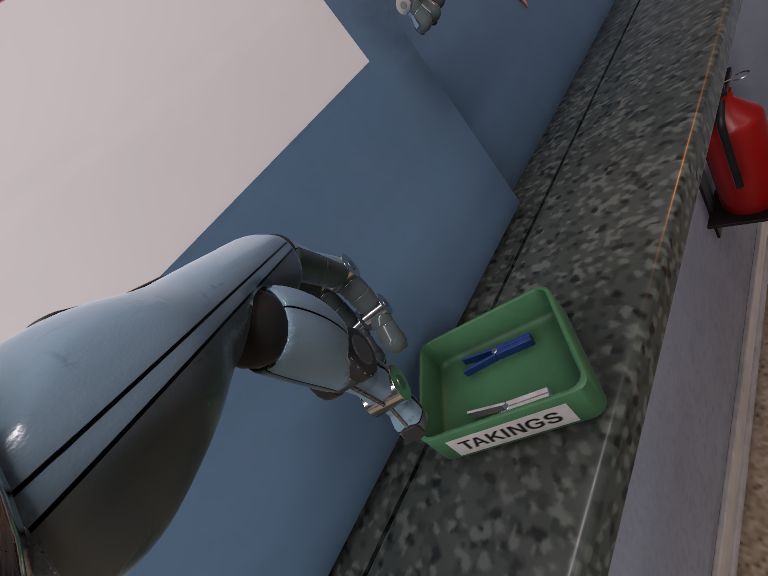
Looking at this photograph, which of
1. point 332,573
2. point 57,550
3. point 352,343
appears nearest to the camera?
point 57,550

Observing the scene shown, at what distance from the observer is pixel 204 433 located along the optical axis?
0.068 metres

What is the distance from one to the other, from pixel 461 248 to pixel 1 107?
1.260 feet

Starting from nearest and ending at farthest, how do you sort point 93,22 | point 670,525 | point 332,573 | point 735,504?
point 93,22, point 332,573, point 670,525, point 735,504

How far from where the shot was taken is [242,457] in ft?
0.880

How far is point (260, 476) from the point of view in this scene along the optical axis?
0.903ft

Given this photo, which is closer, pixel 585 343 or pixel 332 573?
pixel 585 343

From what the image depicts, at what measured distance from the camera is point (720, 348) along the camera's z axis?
894 mm

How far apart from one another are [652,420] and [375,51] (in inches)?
29.46

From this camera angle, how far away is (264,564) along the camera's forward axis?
274mm

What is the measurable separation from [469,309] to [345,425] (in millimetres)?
197

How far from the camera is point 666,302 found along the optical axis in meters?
0.292

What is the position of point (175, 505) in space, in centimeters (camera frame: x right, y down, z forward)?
(-3.7, 3.9, 6.2)

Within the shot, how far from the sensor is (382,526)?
30.6 cm

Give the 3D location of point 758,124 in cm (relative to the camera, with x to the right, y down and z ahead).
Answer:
(75.0, -32.8, 69.7)

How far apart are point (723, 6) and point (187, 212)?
71.6cm

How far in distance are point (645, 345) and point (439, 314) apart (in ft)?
0.611

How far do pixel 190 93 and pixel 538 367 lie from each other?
13.81 inches

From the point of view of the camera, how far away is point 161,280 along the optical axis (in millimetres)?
89

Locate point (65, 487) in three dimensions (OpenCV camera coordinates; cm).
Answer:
(-4.1, 2.6, 4.5)

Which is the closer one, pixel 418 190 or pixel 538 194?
pixel 418 190

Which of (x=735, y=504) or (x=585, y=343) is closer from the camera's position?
(x=585, y=343)

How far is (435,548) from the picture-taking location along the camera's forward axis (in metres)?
0.262
